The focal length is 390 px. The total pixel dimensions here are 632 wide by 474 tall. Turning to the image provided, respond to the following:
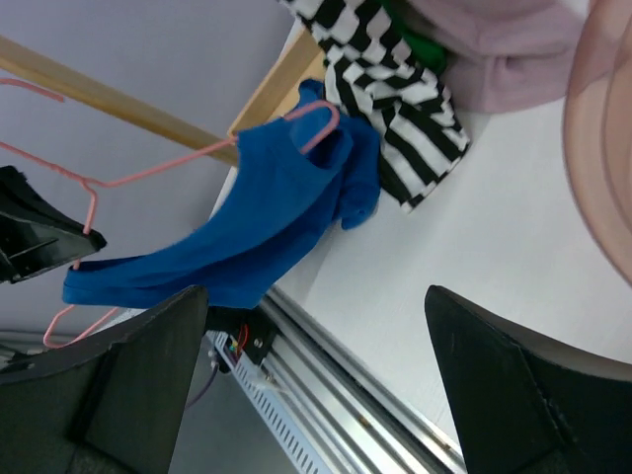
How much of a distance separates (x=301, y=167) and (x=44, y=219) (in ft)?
0.785

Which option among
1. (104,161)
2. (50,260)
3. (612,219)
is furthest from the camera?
(104,161)

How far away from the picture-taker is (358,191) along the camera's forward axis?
0.491 meters

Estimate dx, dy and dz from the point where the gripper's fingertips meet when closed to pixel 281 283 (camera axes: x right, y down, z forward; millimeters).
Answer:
(-58, 47, 457)

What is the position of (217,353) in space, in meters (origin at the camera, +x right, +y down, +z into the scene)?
(-0.182, 0.199, 0.687)

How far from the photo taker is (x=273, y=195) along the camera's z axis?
0.390m

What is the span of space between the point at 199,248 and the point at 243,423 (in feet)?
1.094

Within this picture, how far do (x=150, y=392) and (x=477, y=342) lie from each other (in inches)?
3.37

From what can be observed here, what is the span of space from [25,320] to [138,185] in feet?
1.166

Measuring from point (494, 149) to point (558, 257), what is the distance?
0.134 metres

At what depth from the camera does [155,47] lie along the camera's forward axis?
714mm

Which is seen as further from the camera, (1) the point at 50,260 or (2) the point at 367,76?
(2) the point at 367,76

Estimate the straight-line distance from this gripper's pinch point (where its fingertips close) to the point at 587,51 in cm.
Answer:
25.0

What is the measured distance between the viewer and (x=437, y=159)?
450mm

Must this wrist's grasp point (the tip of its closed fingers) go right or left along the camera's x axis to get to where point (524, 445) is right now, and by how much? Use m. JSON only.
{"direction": "right", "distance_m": 0.043}

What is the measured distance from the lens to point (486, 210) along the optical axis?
1.303 ft

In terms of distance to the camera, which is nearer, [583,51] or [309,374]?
[583,51]

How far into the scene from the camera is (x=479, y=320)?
10.2cm

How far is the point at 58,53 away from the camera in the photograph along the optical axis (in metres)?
0.639

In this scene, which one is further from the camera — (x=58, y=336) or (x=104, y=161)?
(x=58, y=336)

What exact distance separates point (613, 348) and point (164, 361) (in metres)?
0.331

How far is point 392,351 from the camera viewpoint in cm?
43.3

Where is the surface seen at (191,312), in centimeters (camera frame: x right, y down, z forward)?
(-4.3, 2.4, 13.0)

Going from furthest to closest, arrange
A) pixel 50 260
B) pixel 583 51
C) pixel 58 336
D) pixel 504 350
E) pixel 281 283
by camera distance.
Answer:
pixel 58 336, pixel 281 283, pixel 50 260, pixel 583 51, pixel 504 350

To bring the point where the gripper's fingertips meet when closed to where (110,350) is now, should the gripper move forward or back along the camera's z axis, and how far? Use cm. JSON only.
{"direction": "back", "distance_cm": 6.5}

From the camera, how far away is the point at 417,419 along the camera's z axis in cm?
39.2

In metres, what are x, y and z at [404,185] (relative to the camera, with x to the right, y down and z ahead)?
(0.104, -0.069, 0.477)
